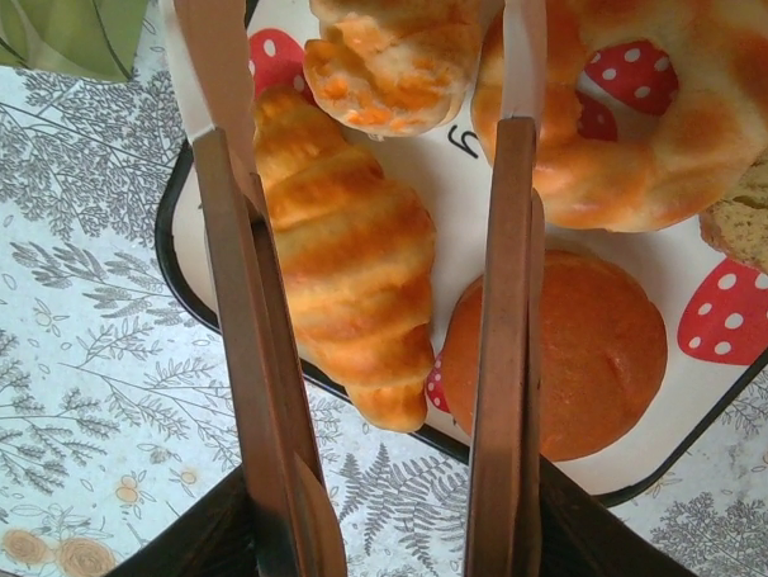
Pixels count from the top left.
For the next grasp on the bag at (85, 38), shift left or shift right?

left

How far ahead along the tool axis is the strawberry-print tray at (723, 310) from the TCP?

roughly 0.127 m

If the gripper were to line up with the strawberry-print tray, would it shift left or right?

right

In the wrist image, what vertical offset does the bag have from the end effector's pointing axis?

up: 0.079 m

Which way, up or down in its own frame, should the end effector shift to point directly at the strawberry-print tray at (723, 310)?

down

